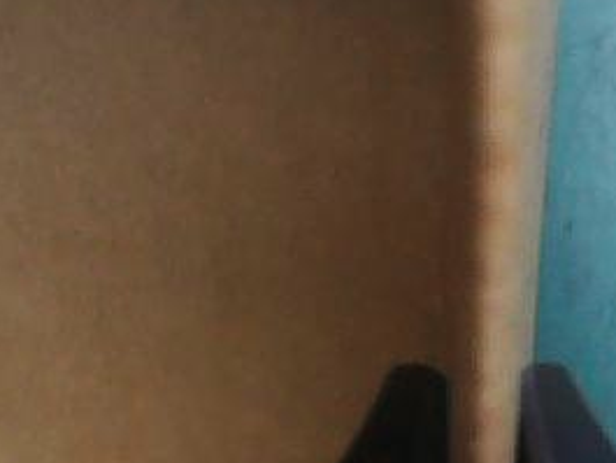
**Question:** Compare the surface at [22, 305] with the surface at [349, 459]: which one is closer to the camera? Reply in plain English.
**Answer:** The surface at [349, 459], it seems.

**Question:** Can you tell how far the surface at [63, 201] is from the camera in centimetres? Reply in plain English.
**Answer:** Close to 18.6 centimetres.

**Question:** Along the viewing direction, how far away is the surface at [586, 84] in centimetres? Reply in plain English.
**Answer:** It's about 22.5 centimetres away.

**Question:** The surface at [612, 252] vs the surface at [568, 436]: how much deeper into the scene is the first in centimetres? Reply in plain English.
**Answer:** Something like 12.3 centimetres.

**Question:** how far away is the surface at [603, 338] from the camera in this shot
Measure in centimetres. Reply in plain English.
**Answer:** Roughly 22.3 centimetres from the viewpoint.

**Question:** If you stretched a string from the surface at [612, 252] straight to the surface at [603, 338], how long would it be in centimetres? Reply in plain English.
**Answer:** Approximately 1.7 centimetres.

**Question:** How far apart, point to point, are the surface at [586, 84] and the surface at [63, 201] in centimetres? Reply in plain English.
**Answer:** My estimate is 10.4 centimetres.

**Question:** How far off is the surface at [349, 459] from the surface at [22, 305] in centimetres? Reply in plain English.
**Answer:** About 10.8 centimetres.

